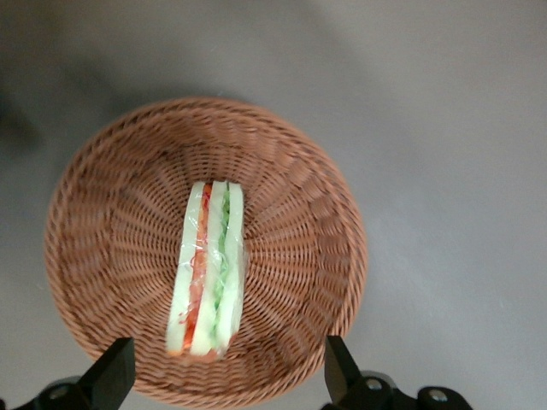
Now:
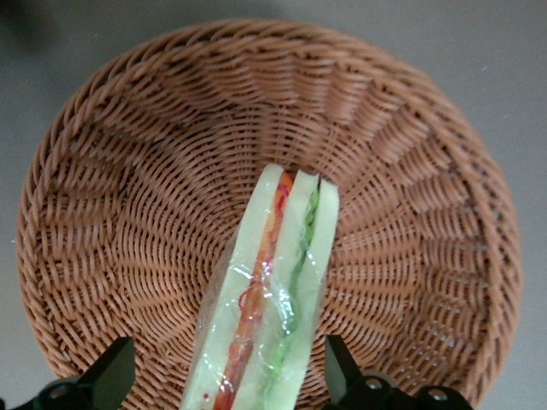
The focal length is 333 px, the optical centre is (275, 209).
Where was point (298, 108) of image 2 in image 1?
[206, 143]
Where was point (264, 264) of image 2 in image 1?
[201, 239]
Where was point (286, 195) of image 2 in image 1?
[208, 197]
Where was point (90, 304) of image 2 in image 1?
[105, 309]
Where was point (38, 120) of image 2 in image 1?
[38, 197]
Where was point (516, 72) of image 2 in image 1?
[334, 85]
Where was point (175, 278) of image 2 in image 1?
[159, 277]
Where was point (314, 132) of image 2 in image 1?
[221, 155]
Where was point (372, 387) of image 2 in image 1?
on the gripper
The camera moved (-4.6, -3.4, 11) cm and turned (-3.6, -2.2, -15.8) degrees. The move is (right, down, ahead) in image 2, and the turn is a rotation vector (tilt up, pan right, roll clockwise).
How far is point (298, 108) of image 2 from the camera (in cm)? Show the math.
In image 1: (206, 143)
Lens distortion: small
Corrected for the turn = (206, 143) rotated by (3.6, 2.2, 15.8) degrees = (242, 107)
Parallax in x = 242 − 298 = -56 px
Pixels from centre = 242 − 275 = -33 px
Depth = (focal length × move right − pixels from centre × move ahead) ÷ parallax = (333 × (-4.6) − (-33) × 11) ÷ (-56) = (-1531.8 − (-363)) ÷ (-56) = -1168.8 ÷ (-56) = 20.9 cm
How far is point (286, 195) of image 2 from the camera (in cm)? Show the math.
In image 1: (208, 197)
Lens distortion: small
Corrected for the turn = (208, 197) rotated by (3.6, 2.2, 15.8) degrees = (229, 160)
Parallax in x = 229 − 286 = -57 px
Pixels from centre = 229 − 275 = -46 px
Depth = (focal length × move right − pixels from centre × move ahead) ÷ parallax = (333 × (-4.6) − (-46) × 11) ÷ (-57) = (-1531.8 − (-506)) ÷ (-57) = -1025.8 ÷ (-57) = 18.0 cm
